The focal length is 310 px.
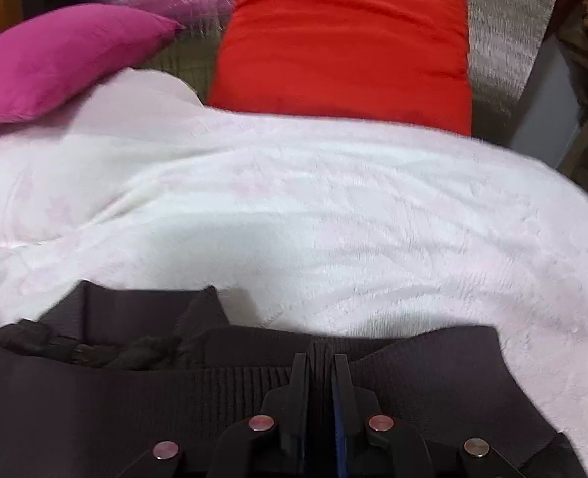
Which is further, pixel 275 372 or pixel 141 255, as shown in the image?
pixel 141 255

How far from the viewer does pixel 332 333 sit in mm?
155

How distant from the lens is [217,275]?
0.181 m

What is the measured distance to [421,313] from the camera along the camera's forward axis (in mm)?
165

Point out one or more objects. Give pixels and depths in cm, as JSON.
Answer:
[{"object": "dark ribbed garment", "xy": [109, 398], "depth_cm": 10.9}]

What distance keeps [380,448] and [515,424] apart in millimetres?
106

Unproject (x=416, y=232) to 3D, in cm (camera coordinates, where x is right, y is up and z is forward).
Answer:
(8.8, 0.6, 21.3)

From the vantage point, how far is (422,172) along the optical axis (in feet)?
0.889

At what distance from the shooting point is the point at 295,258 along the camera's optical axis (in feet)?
0.627

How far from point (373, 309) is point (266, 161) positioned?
162 millimetres

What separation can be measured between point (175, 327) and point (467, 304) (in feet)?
0.560

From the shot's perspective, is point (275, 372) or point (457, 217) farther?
point (457, 217)

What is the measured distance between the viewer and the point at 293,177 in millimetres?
250

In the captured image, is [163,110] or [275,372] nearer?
[275,372]

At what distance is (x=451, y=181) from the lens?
0.267 m

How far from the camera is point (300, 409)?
7.7 cm

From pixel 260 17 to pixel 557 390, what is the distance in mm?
550

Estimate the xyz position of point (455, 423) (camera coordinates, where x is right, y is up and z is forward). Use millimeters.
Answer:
(73, -82, 109)
